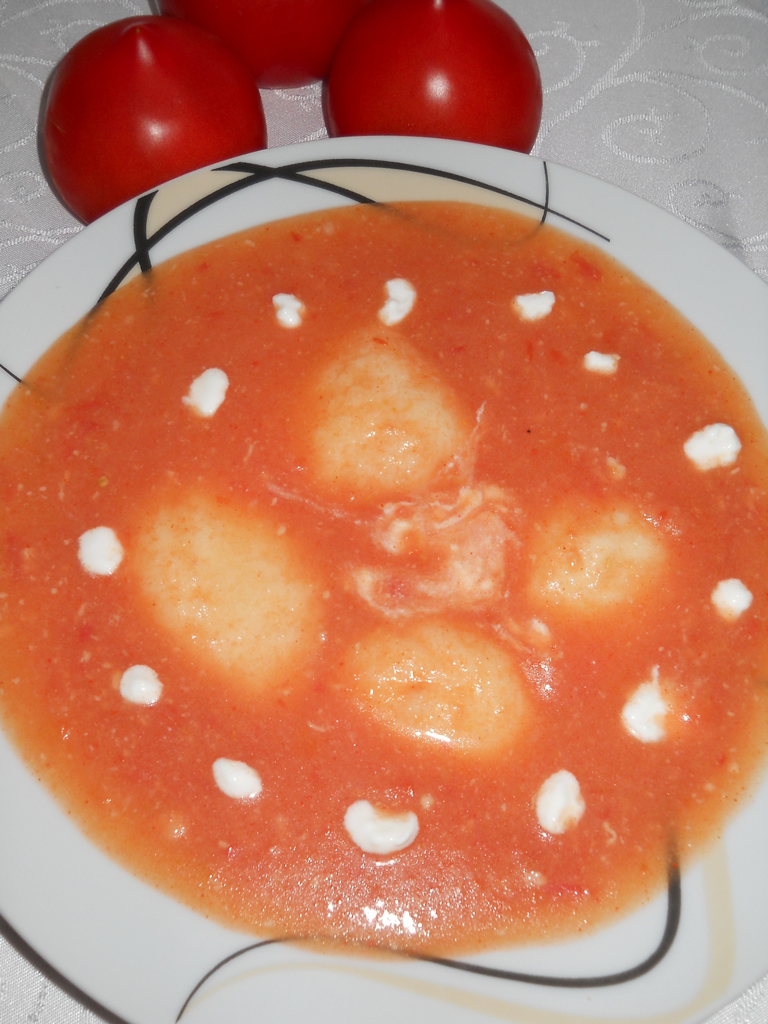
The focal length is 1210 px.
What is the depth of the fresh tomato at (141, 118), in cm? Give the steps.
Opposite edges: (46, 165), (252, 77)
True size ≈ 6.0 cm
Size in pixels = √((252 − 46)² + (165 − 77)²) = 224 px
Depth = focal length × true size / size in pixels = 1210 × 6.0 / 224 = 32.4 cm
